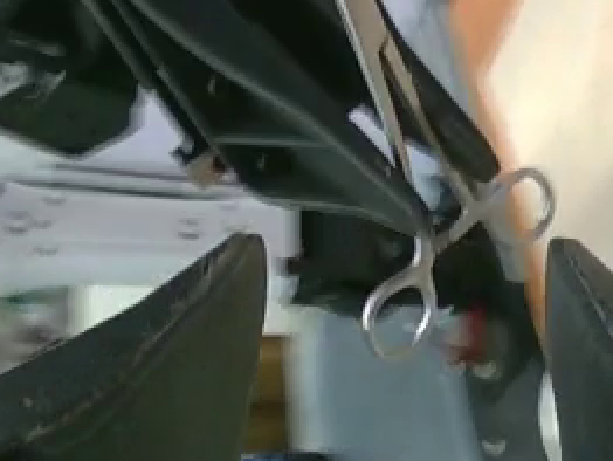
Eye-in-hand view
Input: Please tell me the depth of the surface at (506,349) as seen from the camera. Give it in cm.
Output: 60.8 cm
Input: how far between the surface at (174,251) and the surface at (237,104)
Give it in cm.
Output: 33.8 cm
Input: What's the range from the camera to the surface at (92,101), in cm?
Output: 38.8 cm
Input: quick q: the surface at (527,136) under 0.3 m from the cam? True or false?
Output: false
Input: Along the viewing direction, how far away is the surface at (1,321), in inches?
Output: 38.6 in
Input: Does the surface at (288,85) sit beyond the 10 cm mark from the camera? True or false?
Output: true
